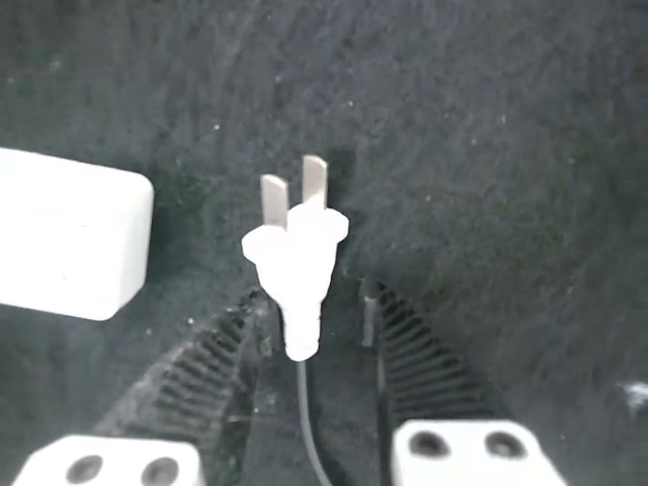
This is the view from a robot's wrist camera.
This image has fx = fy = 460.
Taking depth into account, the plug at pixel column 295, row 253 and the surface at column 498, row 229 are 5.1 centimeters apart.
Taking depth into account, the outlet block at pixel column 70, row 249 and the surface at column 334, row 250 are 5.6 centimeters apart.
Taking depth into account, the surface at column 232, row 269 and the surface at column 180, row 87 are 4.5 centimeters apart.
Taking depth into account, the surface at column 599, row 358 and the surface at column 118, row 469 are 12.1 centimeters apart.
For the surface at column 599, row 358 versus the outlet block at pixel column 70, row 249, the deeper object is the surface at column 599, row 358.
The range from the camera to the plug at pixel column 295, row 253 is 10.6 centimeters.
